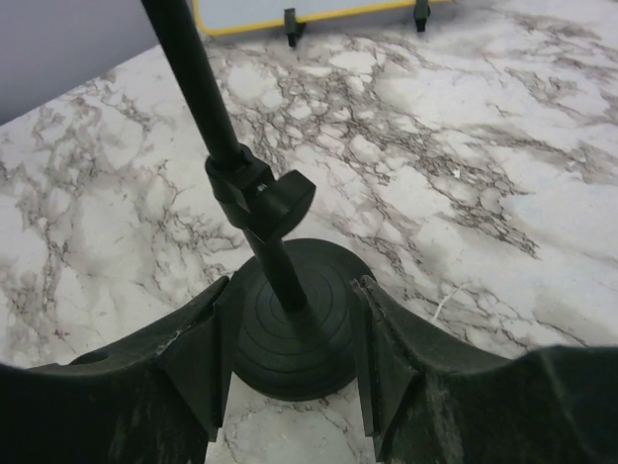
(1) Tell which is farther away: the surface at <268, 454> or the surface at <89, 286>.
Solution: the surface at <89, 286>
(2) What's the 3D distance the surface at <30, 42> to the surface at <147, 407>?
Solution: about 62.0 cm
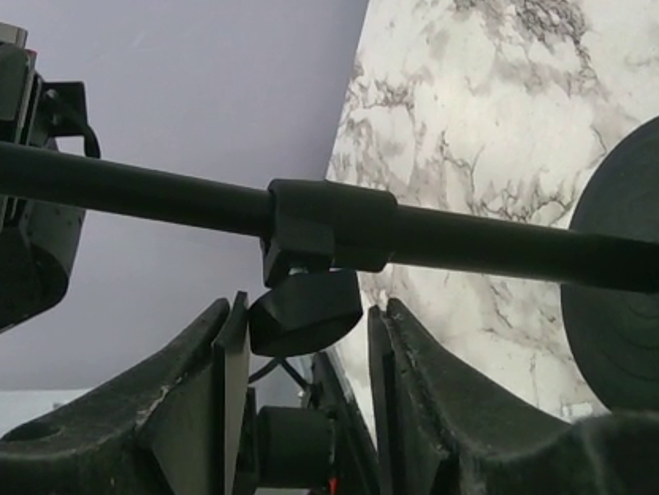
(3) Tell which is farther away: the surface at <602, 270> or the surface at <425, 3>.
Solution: the surface at <425, 3>
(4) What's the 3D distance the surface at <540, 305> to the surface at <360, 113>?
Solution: about 33.6 cm
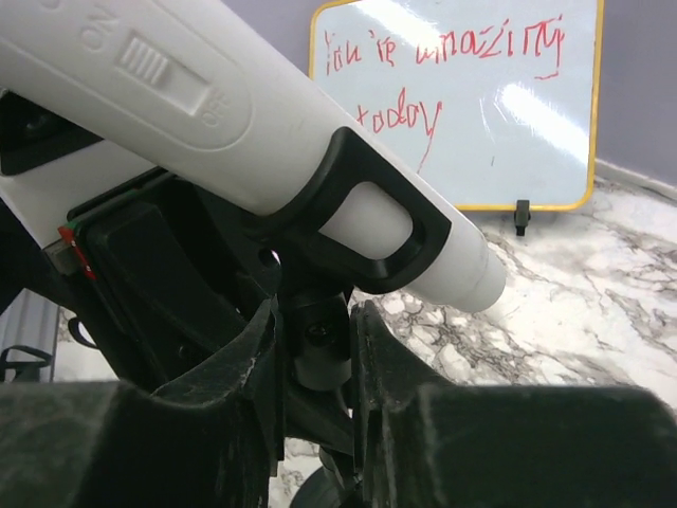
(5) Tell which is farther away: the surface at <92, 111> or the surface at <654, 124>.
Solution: the surface at <654, 124>
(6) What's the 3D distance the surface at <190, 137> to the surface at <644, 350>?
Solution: about 40.7 cm
